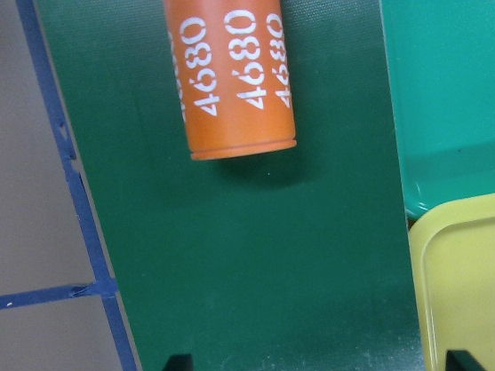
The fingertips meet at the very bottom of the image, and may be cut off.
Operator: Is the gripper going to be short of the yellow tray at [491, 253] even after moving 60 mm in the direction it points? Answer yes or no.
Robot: Yes
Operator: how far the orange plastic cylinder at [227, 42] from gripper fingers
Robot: Approx. 0.124 m
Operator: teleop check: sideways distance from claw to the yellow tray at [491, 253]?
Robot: 0.128 m to the right
